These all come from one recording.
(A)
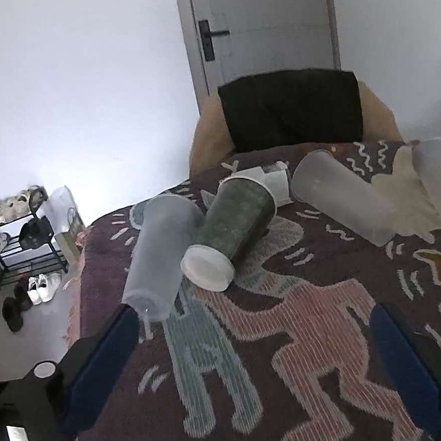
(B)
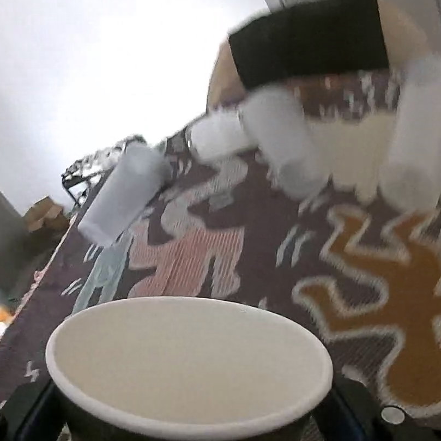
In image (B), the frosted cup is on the left.
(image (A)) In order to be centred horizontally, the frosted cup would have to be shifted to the left.
